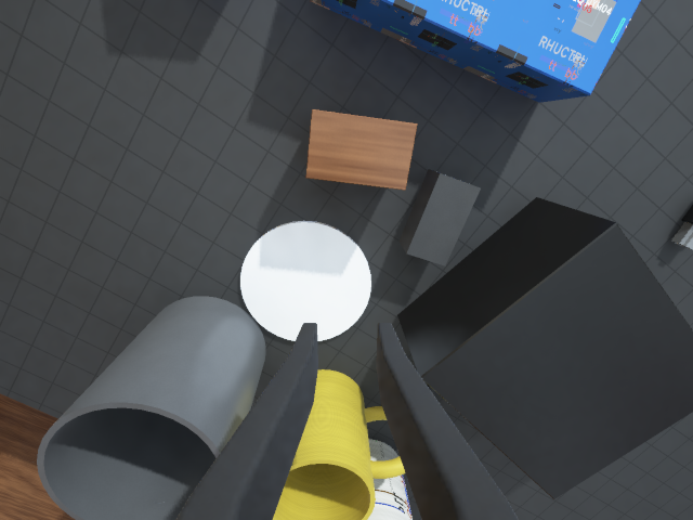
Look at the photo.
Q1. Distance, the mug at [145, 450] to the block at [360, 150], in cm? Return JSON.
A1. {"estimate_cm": 22.1}

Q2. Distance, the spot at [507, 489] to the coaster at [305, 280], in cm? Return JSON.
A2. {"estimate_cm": 27.6}

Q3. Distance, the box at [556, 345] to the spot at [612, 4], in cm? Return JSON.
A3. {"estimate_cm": 16.5}

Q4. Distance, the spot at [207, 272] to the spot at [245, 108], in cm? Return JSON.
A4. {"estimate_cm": 11.1}

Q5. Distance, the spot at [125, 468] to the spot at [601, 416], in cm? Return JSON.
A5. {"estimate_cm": 27.9}

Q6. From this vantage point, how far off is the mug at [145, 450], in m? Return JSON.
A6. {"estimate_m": 0.225}

